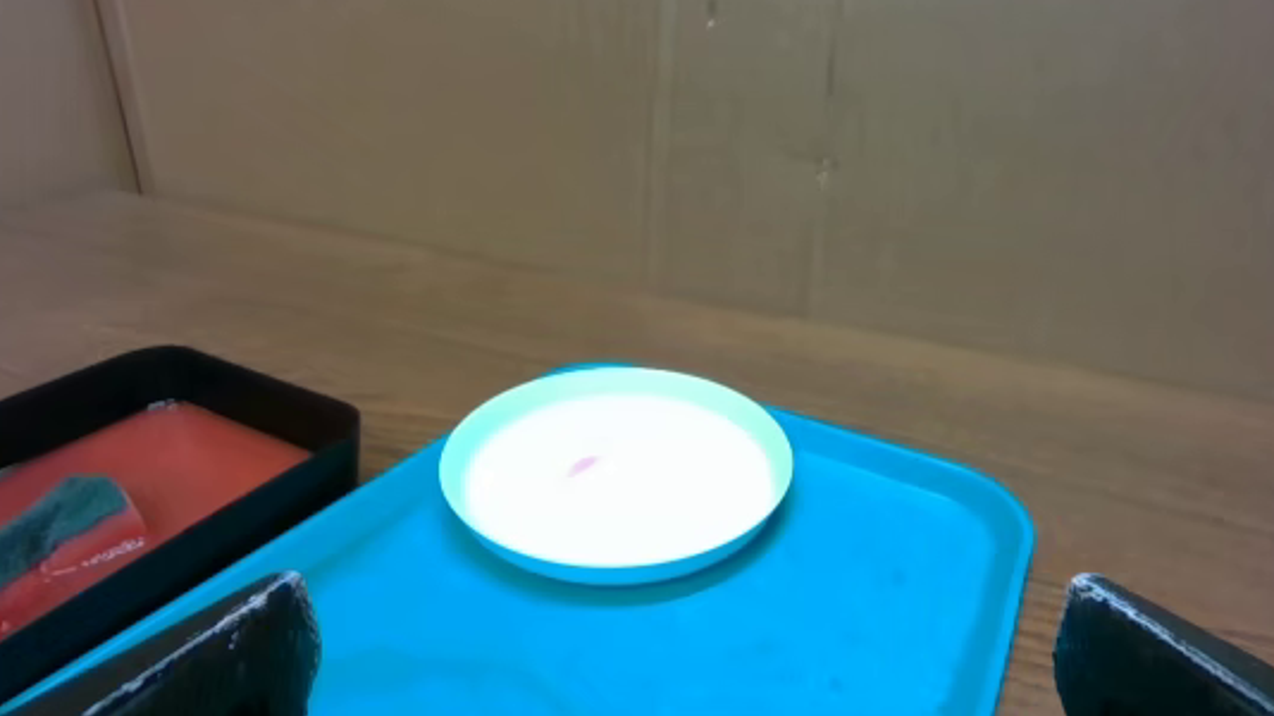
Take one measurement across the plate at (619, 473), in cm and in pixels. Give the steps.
Actual size ~ 18.1 cm
Opposite edges: (440, 476), (793, 476)
Size in pixels = 793 - 440 = 353 px
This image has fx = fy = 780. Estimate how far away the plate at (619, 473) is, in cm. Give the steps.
Depth = focal length * actual size / size in pixels = 780 * 18.1 / 353 = 40.0 cm
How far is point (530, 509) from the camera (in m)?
0.395
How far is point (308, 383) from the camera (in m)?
0.520
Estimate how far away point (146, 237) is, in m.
0.780
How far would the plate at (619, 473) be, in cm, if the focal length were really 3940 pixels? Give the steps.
Depth = focal length * actual size / size in pixels = 3940 * 18.1 / 353 = 202.0 cm
